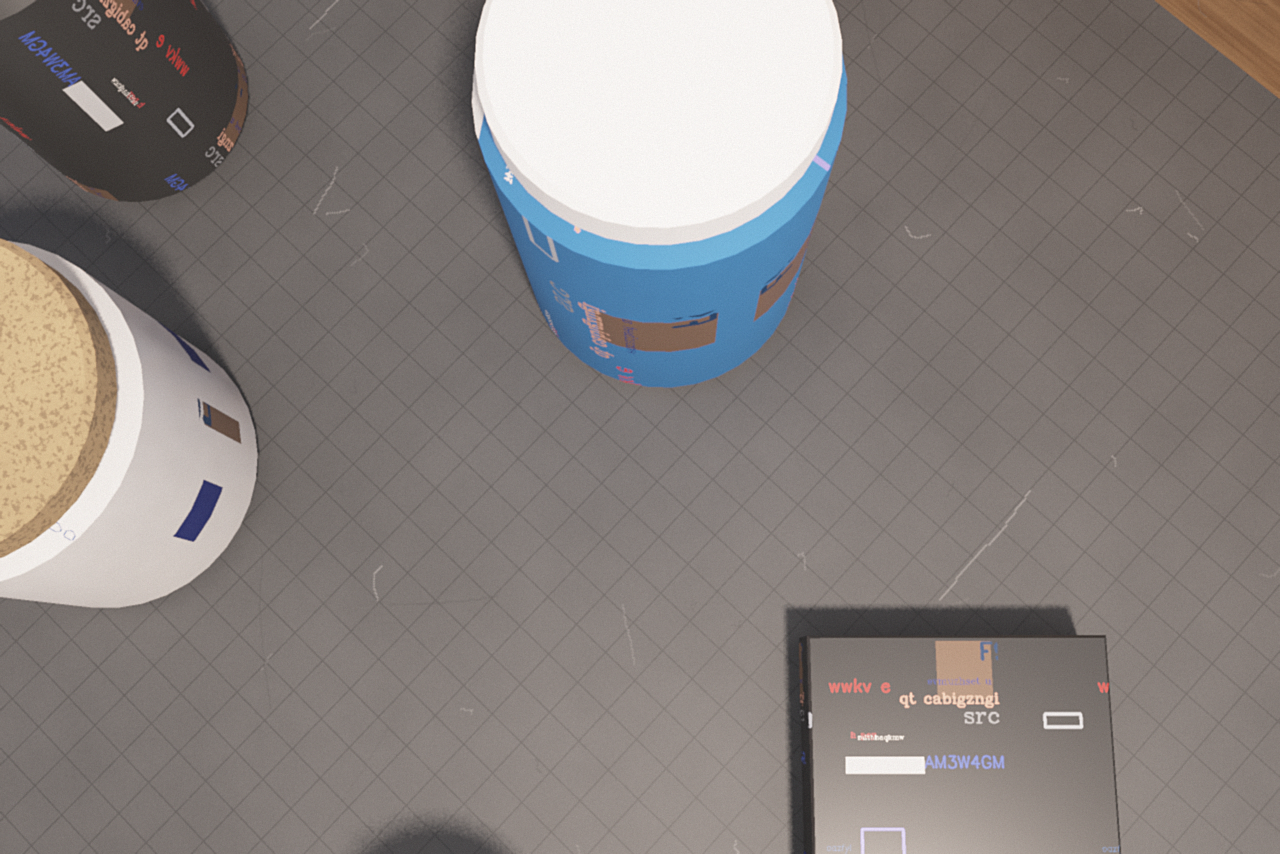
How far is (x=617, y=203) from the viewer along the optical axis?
0.268 metres

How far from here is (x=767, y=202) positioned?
277 mm

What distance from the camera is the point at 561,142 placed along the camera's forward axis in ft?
0.890

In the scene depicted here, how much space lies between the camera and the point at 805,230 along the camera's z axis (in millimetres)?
318

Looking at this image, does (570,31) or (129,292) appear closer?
(570,31)

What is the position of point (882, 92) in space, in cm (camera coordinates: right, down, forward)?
(8.1, -11.2, 42.7)

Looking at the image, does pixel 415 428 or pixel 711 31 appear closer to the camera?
pixel 711 31

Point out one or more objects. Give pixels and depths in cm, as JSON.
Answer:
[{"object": "jar", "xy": [660, 168], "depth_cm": 27.0}]

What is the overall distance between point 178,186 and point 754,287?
208 mm

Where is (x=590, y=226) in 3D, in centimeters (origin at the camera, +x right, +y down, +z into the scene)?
(-1.1, -4.4, 27.7)

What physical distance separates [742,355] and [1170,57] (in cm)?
18.1

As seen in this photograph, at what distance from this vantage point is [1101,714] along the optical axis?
0.361 meters

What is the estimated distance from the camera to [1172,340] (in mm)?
408

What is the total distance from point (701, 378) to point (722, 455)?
0.085ft

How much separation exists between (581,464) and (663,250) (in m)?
0.135

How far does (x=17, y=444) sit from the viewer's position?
0.295 metres

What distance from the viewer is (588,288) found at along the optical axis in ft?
1.028

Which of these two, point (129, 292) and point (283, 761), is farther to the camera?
point (129, 292)
